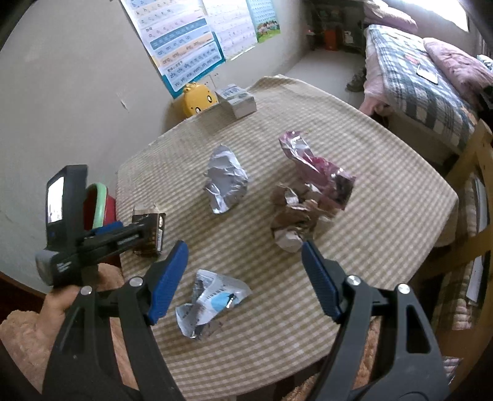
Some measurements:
Q1. If a robot sorting these two by position mixed up its rule and ordered them right-to-left instead of left-to-right, which comes first, the crumpled silver-and-blue wrapper seen at column 213, row 305 or the brownish crumpled wad seen at column 293, row 219?
A1. the brownish crumpled wad

Q2. Were the photo printed and hung upside down on a wall, which of the crumpled silver-and-blue wrapper seen at column 213, row 305 or the brownish crumpled wad seen at column 293, row 219 would be seen nearer the floor?
A2. the brownish crumpled wad

Q3. Using top-left origin pixel coordinates, which of the crumpled silver-and-blue wrapper seen at column 213, row 305 or the pink foil wrapper seen at column 314, row 167 has the minimum vertical coordinate?
A3. the pink foil wrapper

Q4. As the camera sees it, on which side, left or right, is the crumpled silver foil ball seen at column 226, row 182 free to be touched without a sideways swipe also catching the pink foil wrapper seen at column 314, row 167?
A4. left

